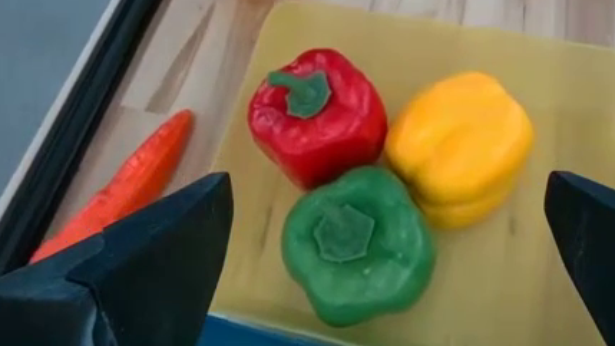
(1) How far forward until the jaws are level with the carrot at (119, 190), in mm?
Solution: 166mm
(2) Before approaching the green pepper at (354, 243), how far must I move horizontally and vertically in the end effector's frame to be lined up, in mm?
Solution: 7mm left / 77mm down
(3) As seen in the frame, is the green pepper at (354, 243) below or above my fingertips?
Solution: below
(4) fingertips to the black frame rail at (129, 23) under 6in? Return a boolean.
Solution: false
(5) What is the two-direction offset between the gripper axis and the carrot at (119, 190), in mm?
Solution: 157mm left / 91mm down
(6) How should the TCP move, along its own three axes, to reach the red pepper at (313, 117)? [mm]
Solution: 29mm left / 30mm down / 137mm forward
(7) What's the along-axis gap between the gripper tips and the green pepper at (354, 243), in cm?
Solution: 9.0cm
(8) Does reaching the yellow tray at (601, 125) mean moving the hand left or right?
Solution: right
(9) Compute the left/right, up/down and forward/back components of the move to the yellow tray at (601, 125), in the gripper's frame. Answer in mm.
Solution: 162mm right / 59mm down / 197mm forward
